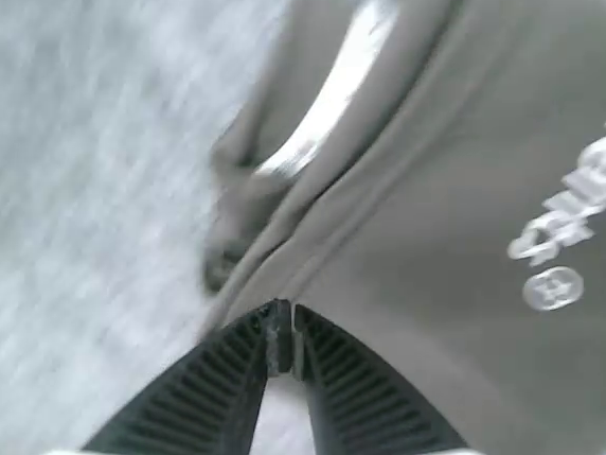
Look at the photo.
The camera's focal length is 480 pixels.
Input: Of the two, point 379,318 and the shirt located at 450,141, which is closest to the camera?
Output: The shirt located at 450,141.
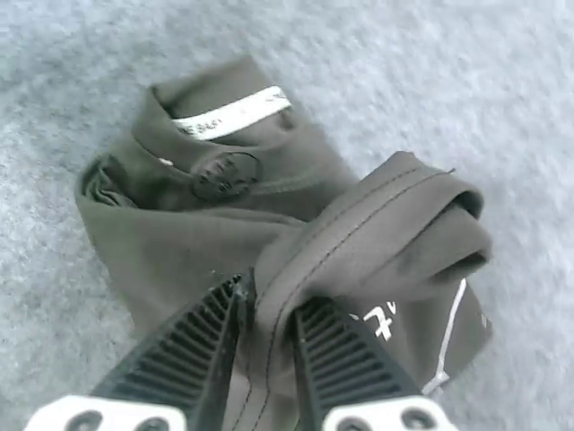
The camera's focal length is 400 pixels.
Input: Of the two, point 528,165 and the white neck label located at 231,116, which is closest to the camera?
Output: The white neck label located at 231,116.
